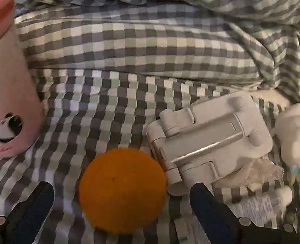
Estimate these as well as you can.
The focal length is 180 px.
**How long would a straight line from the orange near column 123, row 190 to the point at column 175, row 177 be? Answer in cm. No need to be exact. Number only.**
4

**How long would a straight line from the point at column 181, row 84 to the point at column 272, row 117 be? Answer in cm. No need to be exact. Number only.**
13

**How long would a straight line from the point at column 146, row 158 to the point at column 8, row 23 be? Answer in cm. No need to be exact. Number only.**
12

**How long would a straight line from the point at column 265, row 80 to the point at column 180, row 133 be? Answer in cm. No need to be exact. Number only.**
18

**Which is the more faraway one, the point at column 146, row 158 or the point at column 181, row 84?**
point at column 181, row 84

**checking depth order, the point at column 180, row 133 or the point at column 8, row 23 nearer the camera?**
point at column 8, row 23

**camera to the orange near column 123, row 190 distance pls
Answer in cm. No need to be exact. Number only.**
9

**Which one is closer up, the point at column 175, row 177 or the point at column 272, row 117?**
point at column 175, row 177

